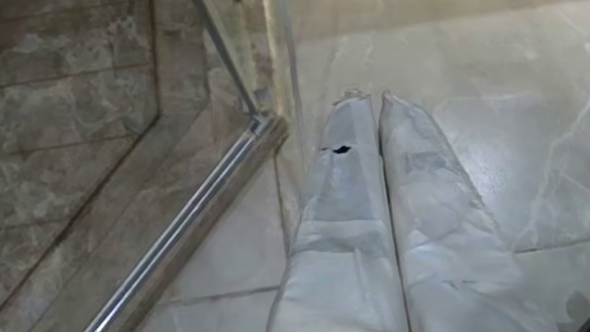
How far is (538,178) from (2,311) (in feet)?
1.833

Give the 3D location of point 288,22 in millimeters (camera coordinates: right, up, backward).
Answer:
(-7, 160, -739)

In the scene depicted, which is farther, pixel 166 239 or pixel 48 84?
pixel 48 84

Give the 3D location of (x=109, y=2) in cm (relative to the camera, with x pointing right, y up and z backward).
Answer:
(-20.9, 18.3, -74.4)

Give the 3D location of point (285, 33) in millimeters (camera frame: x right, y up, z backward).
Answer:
(-10, 147, -733)

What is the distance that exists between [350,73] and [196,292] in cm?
28.2

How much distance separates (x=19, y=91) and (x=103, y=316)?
26.5 cm

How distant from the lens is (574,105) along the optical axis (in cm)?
69.6

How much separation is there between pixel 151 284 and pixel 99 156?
148 millimetres

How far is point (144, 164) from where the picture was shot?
2.275 ft

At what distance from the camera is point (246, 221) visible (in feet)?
2.263

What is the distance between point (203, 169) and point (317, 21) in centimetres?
21.2

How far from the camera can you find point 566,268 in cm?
65.9

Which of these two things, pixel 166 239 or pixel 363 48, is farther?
pixel 363 48

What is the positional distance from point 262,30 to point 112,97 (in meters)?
0.177

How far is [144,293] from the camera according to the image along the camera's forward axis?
2.142ft

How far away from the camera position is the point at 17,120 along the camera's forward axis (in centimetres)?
71.4

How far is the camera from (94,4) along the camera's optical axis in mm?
745

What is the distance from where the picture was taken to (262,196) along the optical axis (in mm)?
695

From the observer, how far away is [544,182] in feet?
2.230
